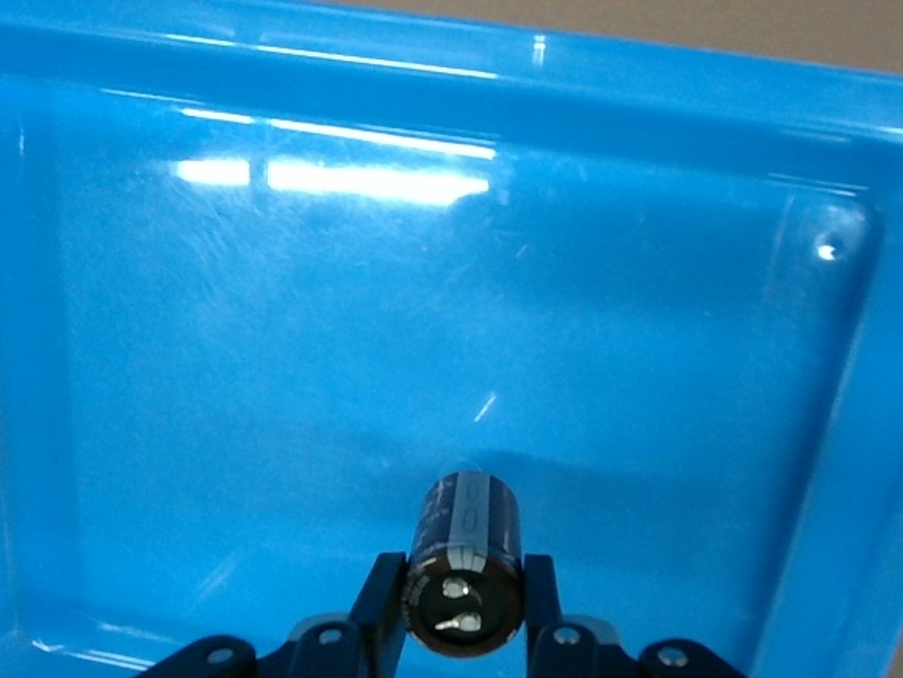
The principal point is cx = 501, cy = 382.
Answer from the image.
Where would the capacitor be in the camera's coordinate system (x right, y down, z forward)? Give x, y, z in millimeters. (-9, 50, 143)
